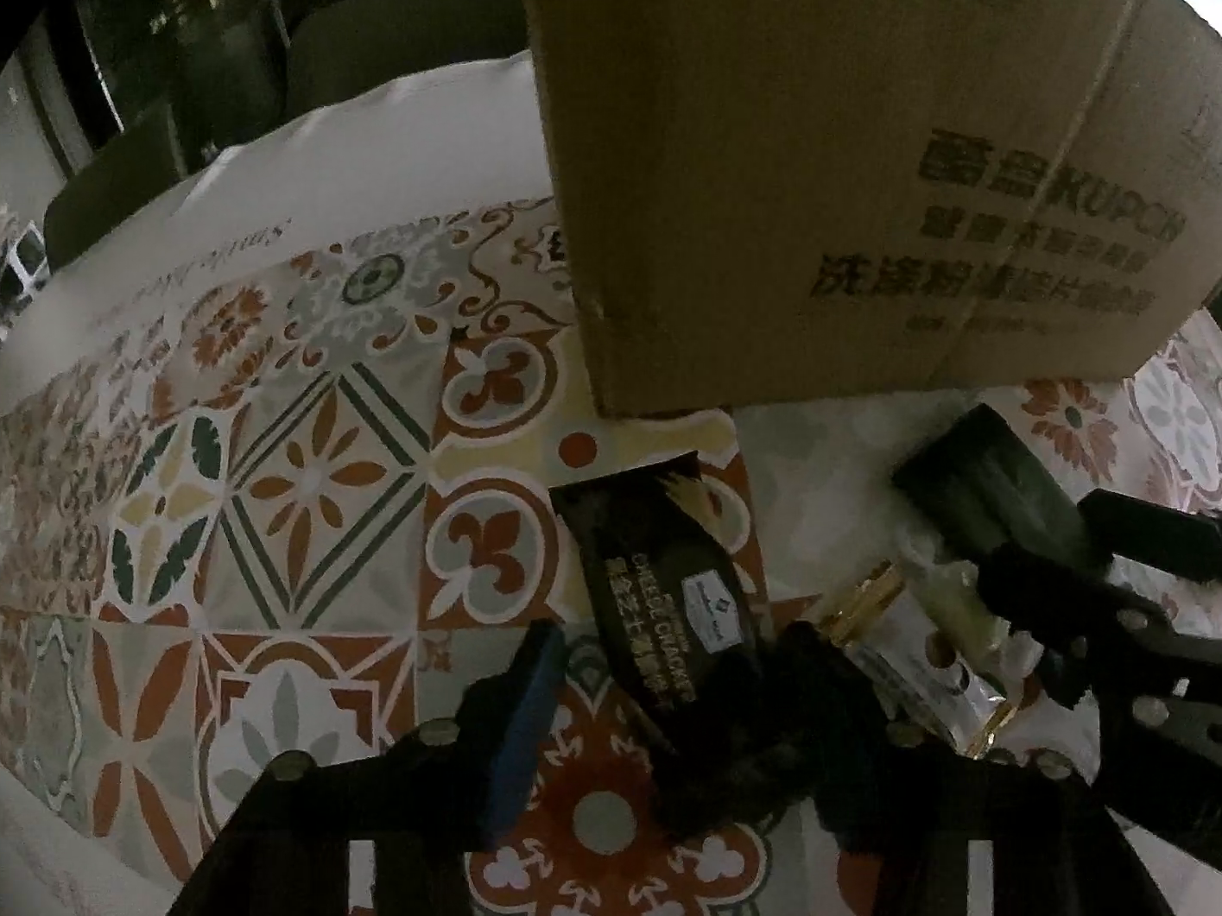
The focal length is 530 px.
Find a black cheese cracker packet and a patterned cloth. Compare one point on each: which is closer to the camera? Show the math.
Black cheese cracker packet: pixel (674, 620), depth ≈ 11.7 cm
Patterned cloth: pixel (270, 522), depth ≈ 13.8 cm
Depths: 11.7 < 13.8
Answer: black cheese cracker packet
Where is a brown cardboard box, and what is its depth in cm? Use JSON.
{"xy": [851, 152], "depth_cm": 7.6}
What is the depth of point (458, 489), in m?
0.144
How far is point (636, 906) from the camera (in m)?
0.096
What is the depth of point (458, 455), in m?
0.149
